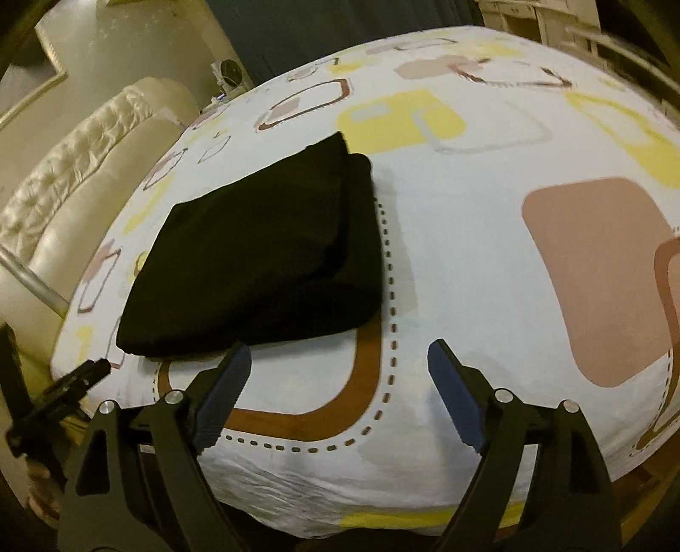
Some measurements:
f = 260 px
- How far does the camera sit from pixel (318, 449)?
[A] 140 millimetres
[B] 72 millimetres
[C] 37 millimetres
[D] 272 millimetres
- [A]
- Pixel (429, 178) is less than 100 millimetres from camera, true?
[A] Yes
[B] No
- [B]
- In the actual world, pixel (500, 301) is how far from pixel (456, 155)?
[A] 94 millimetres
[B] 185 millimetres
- [B]
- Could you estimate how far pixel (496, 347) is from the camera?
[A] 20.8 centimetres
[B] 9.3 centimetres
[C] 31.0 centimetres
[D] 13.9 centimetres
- [D]
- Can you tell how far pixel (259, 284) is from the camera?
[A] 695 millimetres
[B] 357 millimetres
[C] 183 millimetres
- [C]
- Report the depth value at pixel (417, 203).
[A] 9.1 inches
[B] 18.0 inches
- [A]
